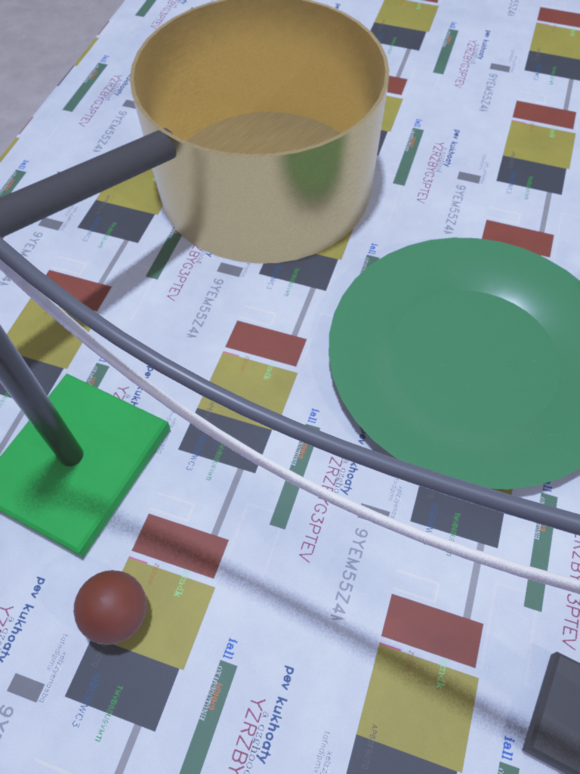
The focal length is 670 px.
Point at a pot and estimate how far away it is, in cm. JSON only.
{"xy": [245, 106], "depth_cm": 65.2}
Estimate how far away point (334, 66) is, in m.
0.594
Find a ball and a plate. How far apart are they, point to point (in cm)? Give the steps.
Ball: at (109, 607), depth ~ 38.4 cm
Plate: at (464, 360), depth ~ 51.0 cm
Offset across the image ~ 27.9 cm
Depth offset = 51.0 - 38.4 = 12.6 cm
Straight-line distance = sqrt(offset across the image**2 + depth offset**2) = sqrt(27.9**2 + 12.6**2) = 30.6 cm
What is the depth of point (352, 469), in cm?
47.1
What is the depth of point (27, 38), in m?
2.279
